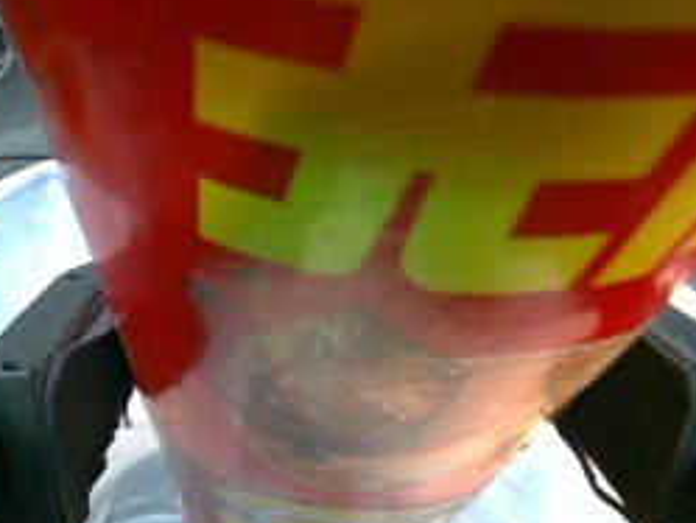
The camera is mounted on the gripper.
closer to camera: the point at (x=4, y=62) or the point at (x=15, y=518)? -> The point at (x=15, y=518)
what's the real distance the point at (x=4, y=62) to the point at (x=12, y=345) -> 83.8 inches
I'd like the distance from the camera to the point at (x=691, y=482). -> 3.1 inches
Estimate the camera's range to the point at (x=12, y=345). -> 2.8 inches
Is the point at (x=689, y=510) more distant from the camera than 8 inches? -> Nope
Next, the distance between the point at (x=691, y=482) and the point at (x=15, y=518). -> 3.3 inches
